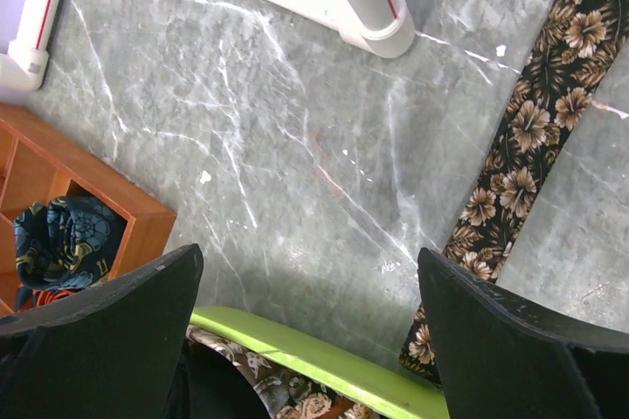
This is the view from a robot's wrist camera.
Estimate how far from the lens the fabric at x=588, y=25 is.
approx. 9.0 in

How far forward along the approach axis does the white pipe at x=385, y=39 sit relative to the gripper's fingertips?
approx. 6.0 in

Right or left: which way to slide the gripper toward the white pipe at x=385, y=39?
right

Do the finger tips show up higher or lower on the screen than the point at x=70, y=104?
lower

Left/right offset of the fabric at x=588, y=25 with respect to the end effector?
right 6.5 in

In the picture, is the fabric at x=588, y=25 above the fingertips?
yes

